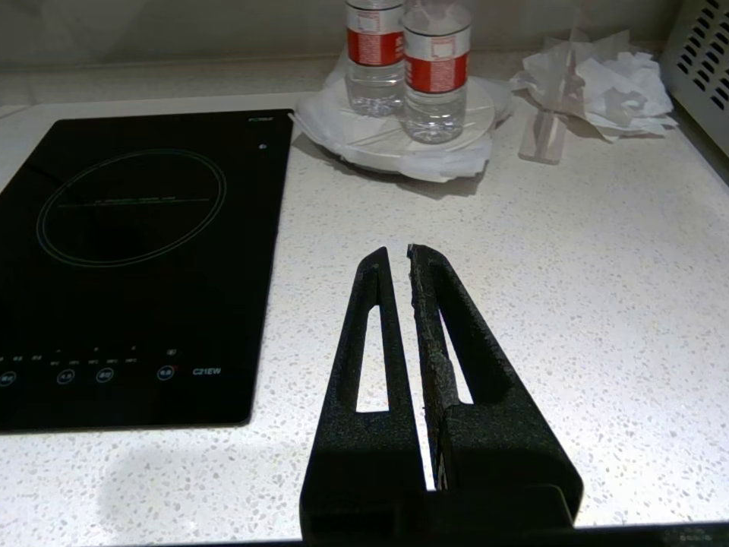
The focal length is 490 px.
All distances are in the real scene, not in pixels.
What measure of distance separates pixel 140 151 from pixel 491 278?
432 millimetres

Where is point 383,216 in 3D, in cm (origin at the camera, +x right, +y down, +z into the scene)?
(1.9, -5.7, 49.3)

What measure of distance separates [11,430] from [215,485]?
16.0 centimetres

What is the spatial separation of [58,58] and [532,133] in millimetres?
625

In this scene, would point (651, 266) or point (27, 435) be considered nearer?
point (27, 435)

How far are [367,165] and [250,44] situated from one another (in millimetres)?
268

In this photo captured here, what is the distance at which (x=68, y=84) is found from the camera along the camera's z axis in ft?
2.187

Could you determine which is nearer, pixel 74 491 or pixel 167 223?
pixel 74 491

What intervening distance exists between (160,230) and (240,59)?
29.8cm

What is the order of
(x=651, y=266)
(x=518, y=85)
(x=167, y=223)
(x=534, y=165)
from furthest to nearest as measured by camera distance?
(x=518, y=85)
(x=534, y=165)
(x=167, y=223)
(x=651, y=266)

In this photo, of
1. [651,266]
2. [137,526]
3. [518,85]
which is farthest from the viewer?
[518,85]

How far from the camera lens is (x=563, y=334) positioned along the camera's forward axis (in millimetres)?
391

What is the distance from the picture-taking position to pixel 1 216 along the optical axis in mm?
513

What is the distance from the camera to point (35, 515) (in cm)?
31.4

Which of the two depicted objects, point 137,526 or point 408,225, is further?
point 408,225

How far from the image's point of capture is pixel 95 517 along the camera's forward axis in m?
0.310

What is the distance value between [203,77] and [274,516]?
568mm

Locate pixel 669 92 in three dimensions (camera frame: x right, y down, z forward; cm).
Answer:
(37.2, -22.1, 58.9)

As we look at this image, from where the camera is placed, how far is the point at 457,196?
1.676ft

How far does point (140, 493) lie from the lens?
1.047 ft

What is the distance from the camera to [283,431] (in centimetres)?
34.3

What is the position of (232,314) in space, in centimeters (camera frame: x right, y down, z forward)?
(-11.0, 3.5, 41.1)

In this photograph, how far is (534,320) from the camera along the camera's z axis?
400mm
